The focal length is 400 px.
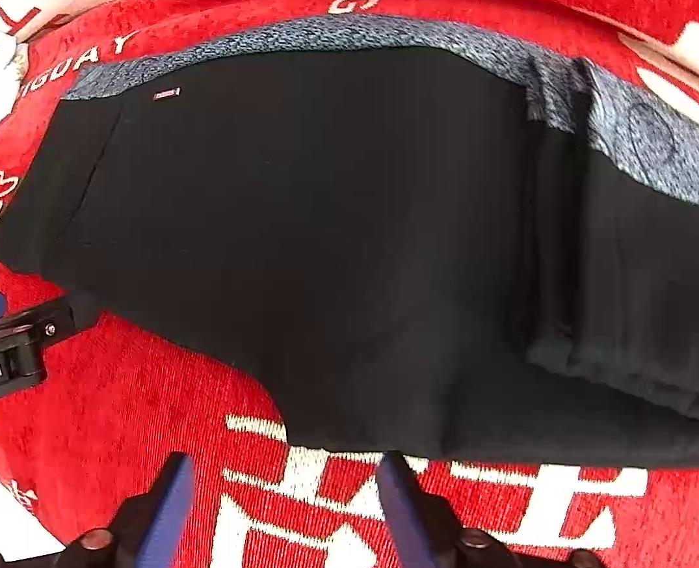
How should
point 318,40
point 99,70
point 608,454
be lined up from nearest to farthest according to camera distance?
point 608,454
point 318,40
point 99,70

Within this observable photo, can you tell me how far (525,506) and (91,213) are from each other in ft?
0.941

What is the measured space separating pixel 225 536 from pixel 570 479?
0.172 m

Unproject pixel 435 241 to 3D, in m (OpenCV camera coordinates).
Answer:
(0.036, -0.018, 0.163)

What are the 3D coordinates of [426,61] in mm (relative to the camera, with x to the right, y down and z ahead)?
(40, -108, 171)

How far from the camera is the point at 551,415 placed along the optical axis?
14.3 centimetres

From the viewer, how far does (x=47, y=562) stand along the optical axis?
5.0 centimetres

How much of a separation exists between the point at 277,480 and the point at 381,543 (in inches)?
2.24

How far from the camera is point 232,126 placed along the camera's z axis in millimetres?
196

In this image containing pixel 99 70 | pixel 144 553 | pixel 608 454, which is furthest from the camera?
pixel 99 70

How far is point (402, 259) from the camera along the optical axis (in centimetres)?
16.4

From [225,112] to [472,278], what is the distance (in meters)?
0.153

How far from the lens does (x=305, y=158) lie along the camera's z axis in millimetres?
180

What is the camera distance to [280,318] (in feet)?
0.556

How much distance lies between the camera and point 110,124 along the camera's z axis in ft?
0.764

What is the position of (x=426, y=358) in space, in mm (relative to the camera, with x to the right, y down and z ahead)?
(31, 29, 158)

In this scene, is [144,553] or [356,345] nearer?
[144,553]

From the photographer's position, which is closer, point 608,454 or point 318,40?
point 608,454

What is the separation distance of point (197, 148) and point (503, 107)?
156mm

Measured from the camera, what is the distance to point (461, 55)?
168 millimetres

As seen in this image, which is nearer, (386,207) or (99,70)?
(386,207)

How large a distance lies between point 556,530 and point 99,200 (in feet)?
1.010

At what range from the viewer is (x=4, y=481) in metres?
0.252
